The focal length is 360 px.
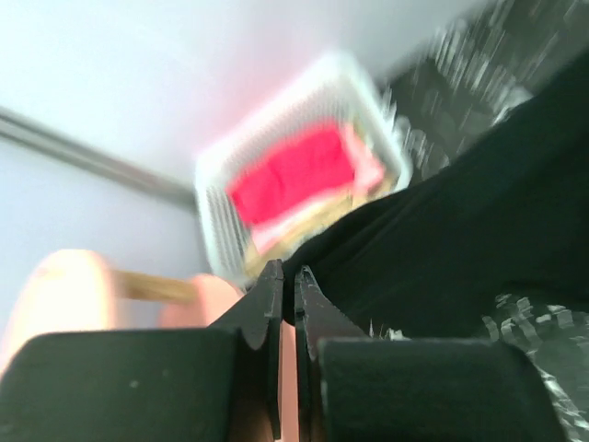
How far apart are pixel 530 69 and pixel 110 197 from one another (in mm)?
656

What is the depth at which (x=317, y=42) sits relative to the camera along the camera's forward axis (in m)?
0.528

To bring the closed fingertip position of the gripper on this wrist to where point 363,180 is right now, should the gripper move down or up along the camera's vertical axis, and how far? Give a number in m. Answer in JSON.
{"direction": "up", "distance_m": 0.080}

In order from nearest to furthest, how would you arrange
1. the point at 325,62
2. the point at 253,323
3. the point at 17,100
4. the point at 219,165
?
the point at 253,323
the point at 17,100
the point at 325,62
the point at 219,165

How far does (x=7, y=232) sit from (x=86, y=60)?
0.232 m

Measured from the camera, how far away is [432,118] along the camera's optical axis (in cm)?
56.0

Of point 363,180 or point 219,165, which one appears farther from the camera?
point 219,165

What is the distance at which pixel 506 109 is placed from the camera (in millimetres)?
501

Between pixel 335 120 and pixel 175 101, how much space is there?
263 mm

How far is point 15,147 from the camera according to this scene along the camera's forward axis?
1.566ft

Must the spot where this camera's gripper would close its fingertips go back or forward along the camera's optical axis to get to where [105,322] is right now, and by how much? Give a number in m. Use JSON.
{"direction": "forward", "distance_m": 0.126}

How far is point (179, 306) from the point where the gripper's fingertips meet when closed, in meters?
0.372

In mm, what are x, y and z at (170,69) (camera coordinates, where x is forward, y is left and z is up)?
(493, 173, 214)

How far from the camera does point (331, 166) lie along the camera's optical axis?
0.546m

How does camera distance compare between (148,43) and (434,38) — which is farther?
(434,38)

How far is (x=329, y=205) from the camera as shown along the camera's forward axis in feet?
1.594

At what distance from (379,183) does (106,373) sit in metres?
0.484

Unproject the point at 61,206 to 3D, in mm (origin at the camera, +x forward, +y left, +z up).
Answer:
(494, 326, 25)

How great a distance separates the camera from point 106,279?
29.7 centimetres

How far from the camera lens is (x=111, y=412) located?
0.030 meters

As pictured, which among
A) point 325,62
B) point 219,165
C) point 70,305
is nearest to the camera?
point 70,305

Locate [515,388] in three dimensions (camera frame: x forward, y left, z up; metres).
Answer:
(0.031, -0.019, -0.014)

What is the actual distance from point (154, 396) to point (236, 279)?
1.722 feet

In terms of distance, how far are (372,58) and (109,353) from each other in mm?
637

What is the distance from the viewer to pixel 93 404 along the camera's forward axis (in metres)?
0.030

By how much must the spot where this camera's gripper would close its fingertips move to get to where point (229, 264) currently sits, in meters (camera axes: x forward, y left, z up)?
(0.449, 0.108, -0.048)

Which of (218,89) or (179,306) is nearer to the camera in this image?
(179,306)
